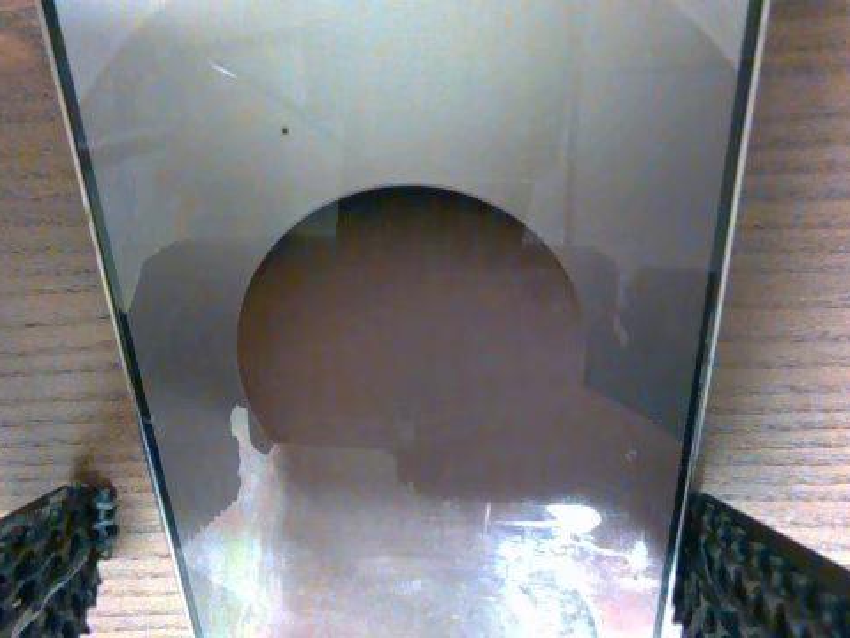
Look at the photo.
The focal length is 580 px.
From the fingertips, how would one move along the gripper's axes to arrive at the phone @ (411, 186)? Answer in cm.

0.3 centimetres to the right, 5.6 centimetres up and 0.1 centimetres forward, gripper frame.

